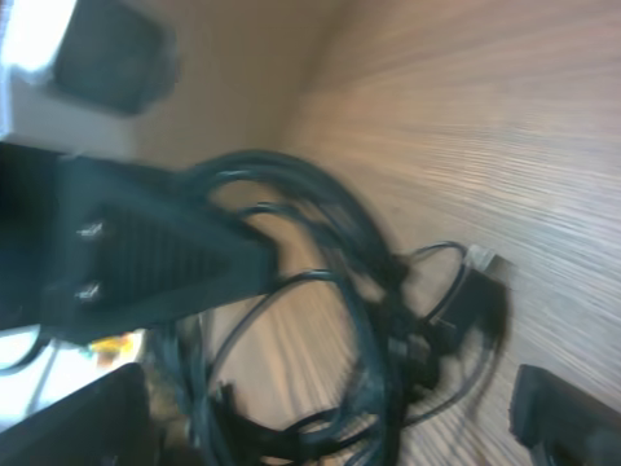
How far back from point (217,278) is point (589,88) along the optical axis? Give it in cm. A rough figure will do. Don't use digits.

thirteen centimetres

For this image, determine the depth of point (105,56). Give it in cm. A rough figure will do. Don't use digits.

sixteen centimetres

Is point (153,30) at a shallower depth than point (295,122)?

yes

